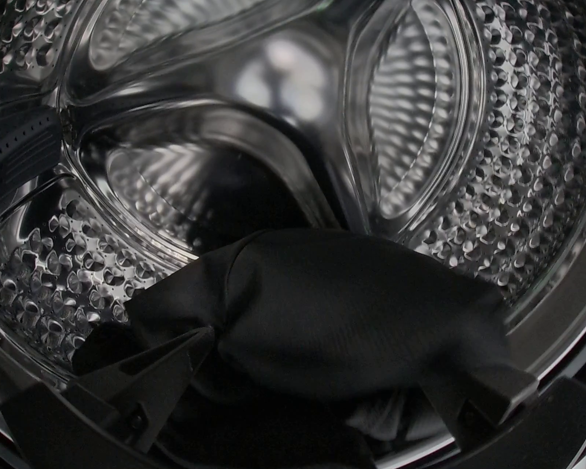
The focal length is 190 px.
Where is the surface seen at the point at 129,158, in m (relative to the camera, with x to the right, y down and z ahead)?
(-0.172, -0.079, 0.154)

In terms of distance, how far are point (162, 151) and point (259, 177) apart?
0.335 feet

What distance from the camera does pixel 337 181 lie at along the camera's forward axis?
0.186m

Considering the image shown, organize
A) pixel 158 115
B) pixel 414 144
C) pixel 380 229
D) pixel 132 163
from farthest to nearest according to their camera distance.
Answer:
pixel 380 229 > pixel 414 144 > pixel 132 163 > pixel 158 115

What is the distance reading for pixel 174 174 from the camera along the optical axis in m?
0.175

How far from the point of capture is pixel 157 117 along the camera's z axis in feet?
0.425

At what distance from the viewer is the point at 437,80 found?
15.1 cm

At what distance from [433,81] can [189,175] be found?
29.9cm

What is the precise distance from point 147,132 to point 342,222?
0.224 metres

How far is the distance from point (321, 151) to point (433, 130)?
6.53 inches

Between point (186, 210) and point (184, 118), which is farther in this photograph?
point (186, 210)

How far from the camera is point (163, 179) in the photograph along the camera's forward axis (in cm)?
17.8

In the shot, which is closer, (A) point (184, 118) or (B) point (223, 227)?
(A) point (184, 118)

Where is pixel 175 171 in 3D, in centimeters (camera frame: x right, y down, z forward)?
(-12.2, -6.5, 17.3)

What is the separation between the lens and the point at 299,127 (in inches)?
5.88

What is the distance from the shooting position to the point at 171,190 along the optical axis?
0.188m

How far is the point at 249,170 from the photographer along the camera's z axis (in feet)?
0.563

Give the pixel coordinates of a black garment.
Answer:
[343, 304]
